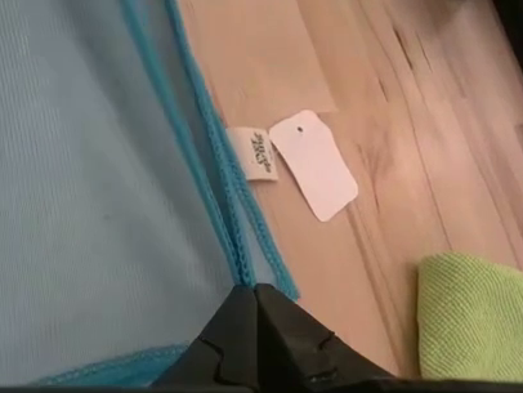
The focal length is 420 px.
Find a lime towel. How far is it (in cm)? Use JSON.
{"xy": [512, 329], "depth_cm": 19.8}
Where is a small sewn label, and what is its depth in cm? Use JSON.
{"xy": [249, 138], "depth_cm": 18.3}
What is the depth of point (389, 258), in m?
0.207
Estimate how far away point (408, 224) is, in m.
0.220
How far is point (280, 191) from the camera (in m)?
0.185
